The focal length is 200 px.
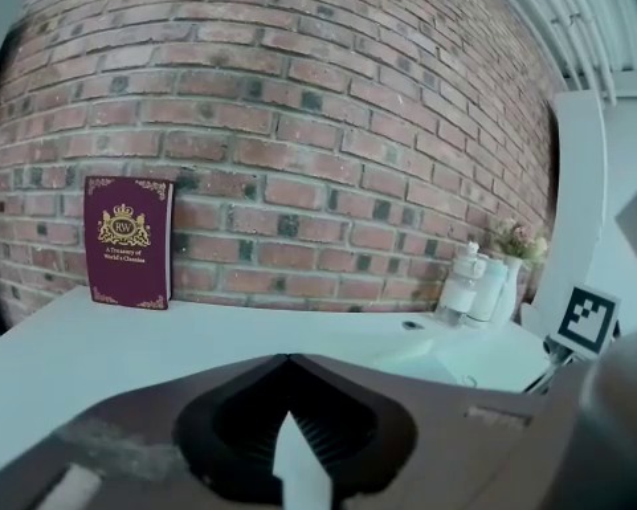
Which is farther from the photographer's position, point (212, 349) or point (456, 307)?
point (456, 307)

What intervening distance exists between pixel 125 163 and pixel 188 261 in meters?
0.213

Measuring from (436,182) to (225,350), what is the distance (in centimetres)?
55.0

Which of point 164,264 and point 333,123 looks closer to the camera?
point 164,264

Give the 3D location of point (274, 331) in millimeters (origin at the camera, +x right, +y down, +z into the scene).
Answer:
(-71, 130, 317)

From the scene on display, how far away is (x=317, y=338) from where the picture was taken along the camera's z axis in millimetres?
327

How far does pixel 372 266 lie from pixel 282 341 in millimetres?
250

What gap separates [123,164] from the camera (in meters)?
0.223

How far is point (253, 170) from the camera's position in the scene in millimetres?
309

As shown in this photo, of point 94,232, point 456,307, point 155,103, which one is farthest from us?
point 456,307

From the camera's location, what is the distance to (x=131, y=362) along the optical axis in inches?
6.31

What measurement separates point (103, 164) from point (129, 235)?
0.509 ft

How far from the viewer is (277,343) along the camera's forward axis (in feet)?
0.953

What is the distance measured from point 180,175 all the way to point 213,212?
0.086 m

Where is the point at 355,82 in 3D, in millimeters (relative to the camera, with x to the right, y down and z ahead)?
(86, -332, 320)

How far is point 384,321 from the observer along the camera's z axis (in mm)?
429

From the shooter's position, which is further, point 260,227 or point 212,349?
point 260,227

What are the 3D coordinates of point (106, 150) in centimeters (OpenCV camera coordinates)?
(-35.9, -18.7, 20.2)

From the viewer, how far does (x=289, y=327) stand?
33.8 centimetres

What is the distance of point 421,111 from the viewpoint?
383 millimetres

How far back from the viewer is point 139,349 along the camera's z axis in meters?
0.183

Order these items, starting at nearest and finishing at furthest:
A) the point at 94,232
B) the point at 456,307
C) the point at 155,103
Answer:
the point at 94,232 < the point at 155,103 < the point at 456,307

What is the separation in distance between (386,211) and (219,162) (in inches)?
13.27
